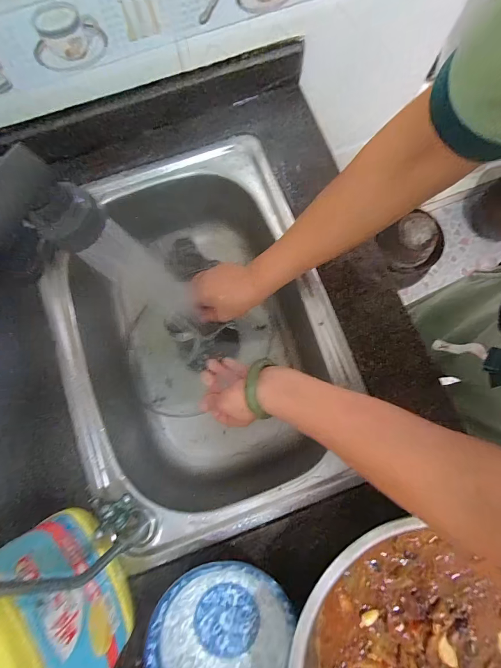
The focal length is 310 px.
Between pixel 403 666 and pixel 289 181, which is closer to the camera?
pixel 403 666

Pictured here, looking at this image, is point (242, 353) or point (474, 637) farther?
point (242, 353)

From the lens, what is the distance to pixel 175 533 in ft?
1.22

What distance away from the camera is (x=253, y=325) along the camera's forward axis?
56.1cm

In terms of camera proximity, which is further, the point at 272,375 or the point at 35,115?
the point at 35,115

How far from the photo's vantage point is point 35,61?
35.2 cm

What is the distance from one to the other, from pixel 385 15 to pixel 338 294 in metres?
0.42

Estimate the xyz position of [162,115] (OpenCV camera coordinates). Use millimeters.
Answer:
(-126, -312, 448)

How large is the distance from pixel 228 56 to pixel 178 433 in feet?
1.83

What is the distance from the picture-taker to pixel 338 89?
56.6cm

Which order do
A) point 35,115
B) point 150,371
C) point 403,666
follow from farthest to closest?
point 150,371 → point 35,115 → point 403,666

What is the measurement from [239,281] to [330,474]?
26.4 cm

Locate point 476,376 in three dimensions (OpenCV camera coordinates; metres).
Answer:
(0.276, 0.052, 0.384)

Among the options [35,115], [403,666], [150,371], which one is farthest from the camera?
[150,371]

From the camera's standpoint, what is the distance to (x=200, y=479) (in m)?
0.49

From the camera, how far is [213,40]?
0.40 m

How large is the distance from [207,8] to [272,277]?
1.065 feet

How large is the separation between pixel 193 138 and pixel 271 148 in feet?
0.39

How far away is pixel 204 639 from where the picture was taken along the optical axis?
34.3 centimetres

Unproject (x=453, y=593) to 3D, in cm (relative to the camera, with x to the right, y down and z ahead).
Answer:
(21.4, 27.3, 33.1)

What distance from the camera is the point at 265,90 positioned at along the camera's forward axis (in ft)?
1.56

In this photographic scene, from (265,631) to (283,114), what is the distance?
2.189 feet

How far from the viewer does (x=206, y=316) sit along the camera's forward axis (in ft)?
1.46
